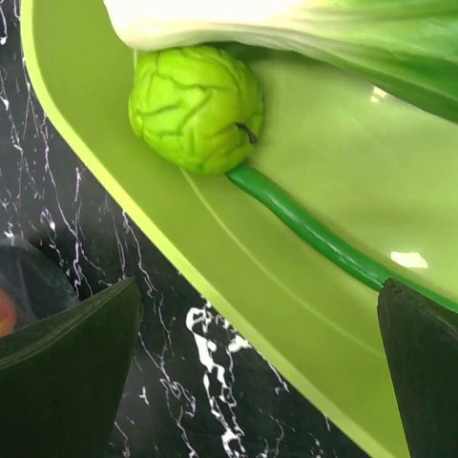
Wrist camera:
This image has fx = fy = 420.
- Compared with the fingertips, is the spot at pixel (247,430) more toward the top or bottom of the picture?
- Bottom
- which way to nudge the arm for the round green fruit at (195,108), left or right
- Left
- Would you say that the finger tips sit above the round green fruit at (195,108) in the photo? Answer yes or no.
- No
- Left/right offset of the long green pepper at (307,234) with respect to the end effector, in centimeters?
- 2.8 centimeters to the right
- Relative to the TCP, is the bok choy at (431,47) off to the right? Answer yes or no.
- Yes
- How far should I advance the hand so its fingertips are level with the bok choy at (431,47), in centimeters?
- 7.3 centimeters
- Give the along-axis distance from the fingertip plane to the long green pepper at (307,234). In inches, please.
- 2.8 inches
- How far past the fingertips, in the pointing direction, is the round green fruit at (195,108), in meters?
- 0.088 meters
